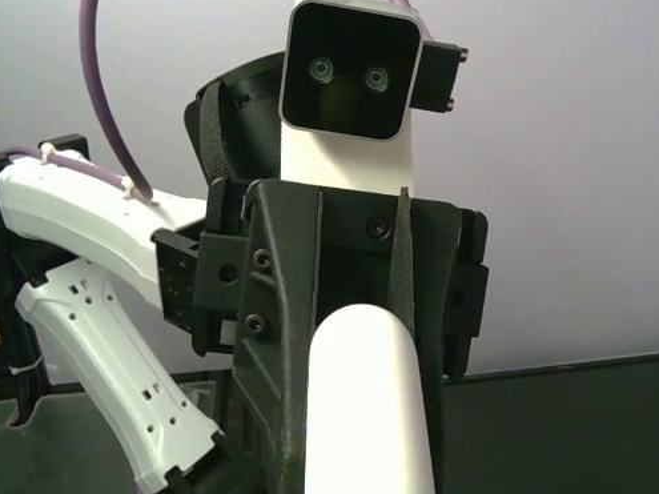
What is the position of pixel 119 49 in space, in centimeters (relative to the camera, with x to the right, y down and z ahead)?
(-22.4, -21.1, 62.1)

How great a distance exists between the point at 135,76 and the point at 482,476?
58.2 centimetres

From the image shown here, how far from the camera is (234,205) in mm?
209

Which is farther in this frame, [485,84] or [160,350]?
[160,350]

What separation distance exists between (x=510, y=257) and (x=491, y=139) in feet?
0.58

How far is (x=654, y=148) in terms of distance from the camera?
734 millimetres

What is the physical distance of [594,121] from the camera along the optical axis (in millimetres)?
709

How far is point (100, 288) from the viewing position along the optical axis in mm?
477

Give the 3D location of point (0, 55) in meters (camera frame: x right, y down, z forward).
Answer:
(-0.347, -0.203, 0.619)

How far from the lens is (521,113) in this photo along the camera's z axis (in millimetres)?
693

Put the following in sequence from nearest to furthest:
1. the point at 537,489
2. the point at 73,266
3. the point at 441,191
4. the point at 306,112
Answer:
the point at 306,112
the point at 73,266
the point at 537,489
the point at 441,191

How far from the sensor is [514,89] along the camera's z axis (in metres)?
0.68

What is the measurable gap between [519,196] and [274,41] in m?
0.37

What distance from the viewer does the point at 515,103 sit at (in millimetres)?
687

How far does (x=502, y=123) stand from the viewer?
0.70 m

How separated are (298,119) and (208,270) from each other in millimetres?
64

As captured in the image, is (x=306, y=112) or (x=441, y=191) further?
(x=441, y=191)

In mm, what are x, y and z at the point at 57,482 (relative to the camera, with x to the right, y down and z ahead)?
(-294, 255, 646)

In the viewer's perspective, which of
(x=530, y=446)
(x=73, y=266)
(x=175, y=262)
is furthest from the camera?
(x=530, y=446)

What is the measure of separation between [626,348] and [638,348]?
2.1 centimetres

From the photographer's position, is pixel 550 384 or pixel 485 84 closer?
pixel 485 84

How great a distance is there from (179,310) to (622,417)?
61.2cm

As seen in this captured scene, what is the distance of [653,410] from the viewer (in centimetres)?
71.6
